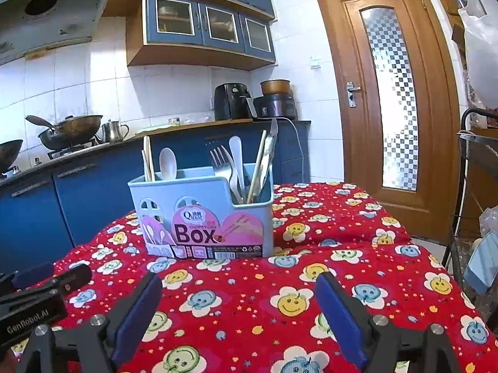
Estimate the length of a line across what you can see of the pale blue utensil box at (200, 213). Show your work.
Physical span ≈ 12.6 cm
Opposite edges: (200, 167), (200, 258)
Span in pixels = 258 - 167 = 91 px
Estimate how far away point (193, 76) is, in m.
1.36
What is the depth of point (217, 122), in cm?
97.6
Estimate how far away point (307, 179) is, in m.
1.66
